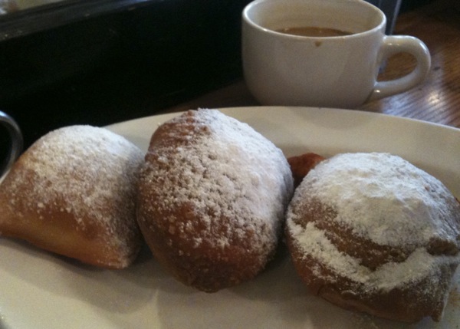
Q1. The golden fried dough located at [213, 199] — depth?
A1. 33.0 centimetres

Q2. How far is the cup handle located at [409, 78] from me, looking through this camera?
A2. 44.7 centimetres

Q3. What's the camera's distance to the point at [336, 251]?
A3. 32.8 centimetres

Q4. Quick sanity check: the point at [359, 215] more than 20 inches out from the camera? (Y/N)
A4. N

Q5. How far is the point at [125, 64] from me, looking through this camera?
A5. 43.9 centimetres

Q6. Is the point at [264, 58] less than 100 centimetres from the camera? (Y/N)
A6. Y

